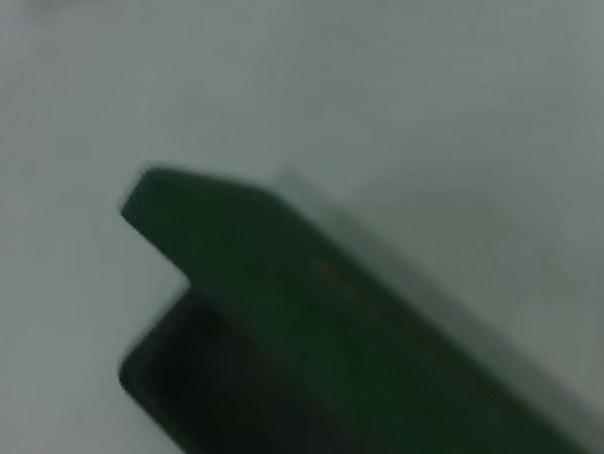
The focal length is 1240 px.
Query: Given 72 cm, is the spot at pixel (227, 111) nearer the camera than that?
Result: yes
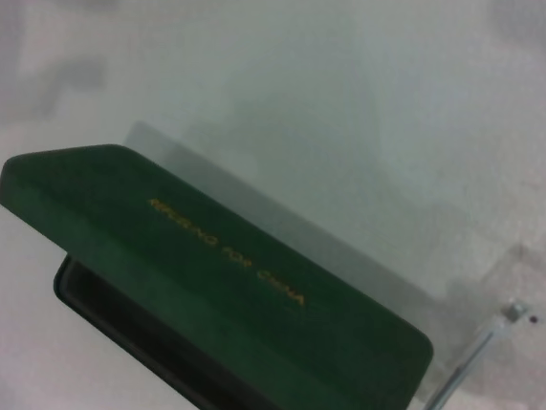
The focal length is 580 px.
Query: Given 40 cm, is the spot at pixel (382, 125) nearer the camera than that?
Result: yes
